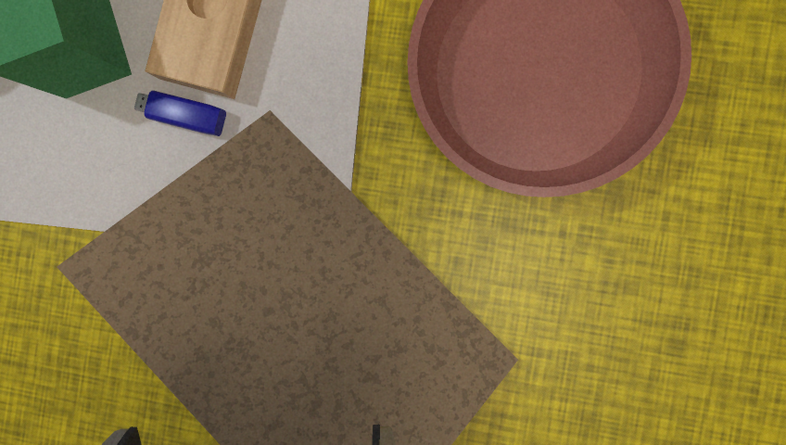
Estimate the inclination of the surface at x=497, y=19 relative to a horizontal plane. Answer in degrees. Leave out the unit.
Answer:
0
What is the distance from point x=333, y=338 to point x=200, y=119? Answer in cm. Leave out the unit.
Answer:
11.3
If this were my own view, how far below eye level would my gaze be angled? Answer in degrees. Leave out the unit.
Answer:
85
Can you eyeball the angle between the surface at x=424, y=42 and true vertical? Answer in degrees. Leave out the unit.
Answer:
25
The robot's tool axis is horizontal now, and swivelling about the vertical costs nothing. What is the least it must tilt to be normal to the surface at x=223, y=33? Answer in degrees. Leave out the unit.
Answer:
90
